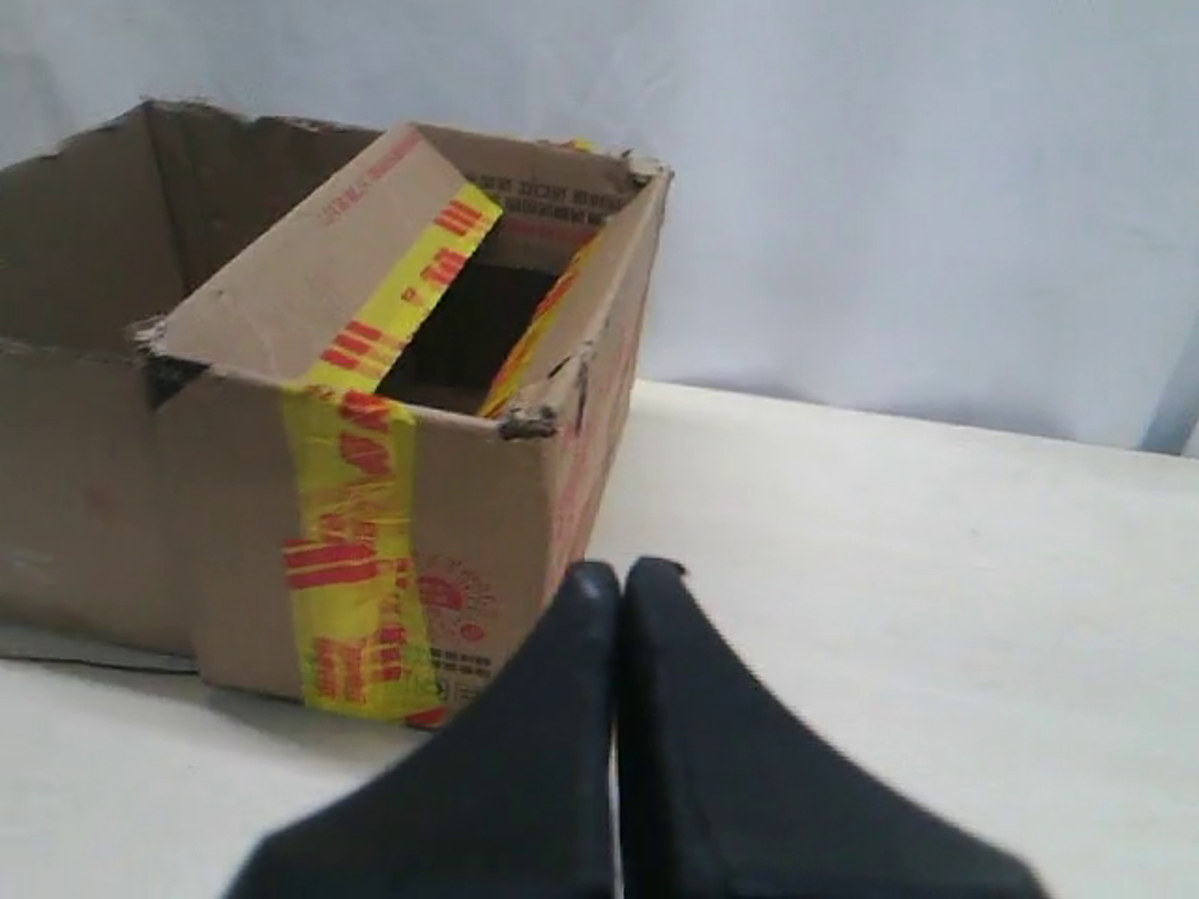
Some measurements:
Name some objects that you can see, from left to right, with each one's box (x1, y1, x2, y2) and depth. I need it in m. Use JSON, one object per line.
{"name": "brown cardboard box", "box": [0, 103, 373, 652], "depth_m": 0.651}
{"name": "brown cardboard box", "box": [141, 125, 671, 721], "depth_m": 0.363}

